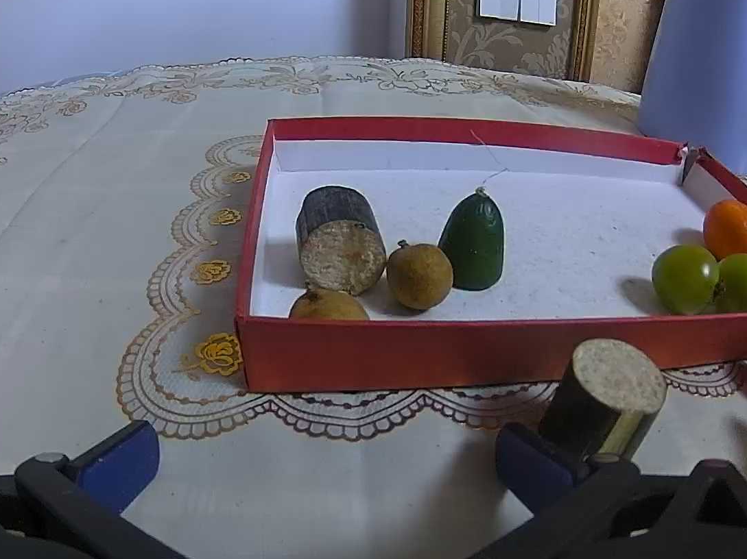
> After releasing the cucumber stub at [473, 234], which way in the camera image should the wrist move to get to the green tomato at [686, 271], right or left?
Right
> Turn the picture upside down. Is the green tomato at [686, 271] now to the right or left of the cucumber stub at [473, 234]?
Left
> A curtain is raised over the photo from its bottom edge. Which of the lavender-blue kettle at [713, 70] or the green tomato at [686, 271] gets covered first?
The green tomato
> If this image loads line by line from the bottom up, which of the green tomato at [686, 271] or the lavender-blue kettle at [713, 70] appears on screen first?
The green tomato
